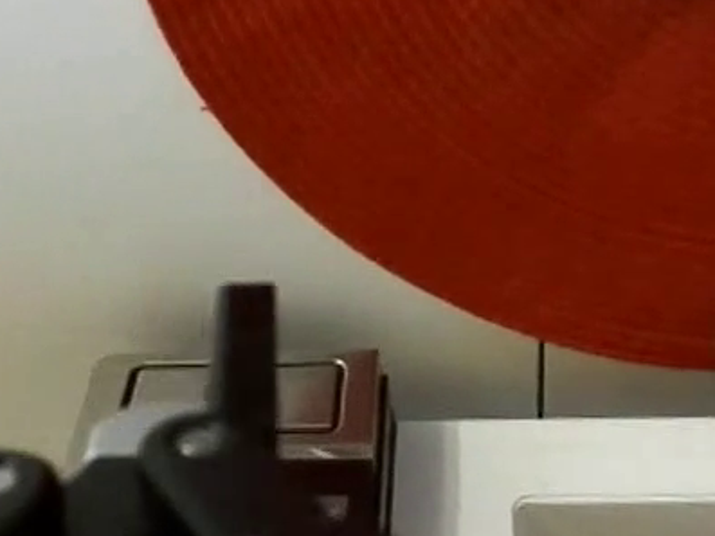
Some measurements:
point 348,42 camera range (metres): 0.357
3D dist point 258,80 to point 348,42 (metres): 0.028
distance from point 449,67 to point 481,110 (metres): 0.017
point 258,80 observed depth (metres): 0.365
range to point 211,247 (metres): 0.408
point 483,527 distance to camera (metres): 0.384
camera-to-point 481,110 distance (metres): 0.369
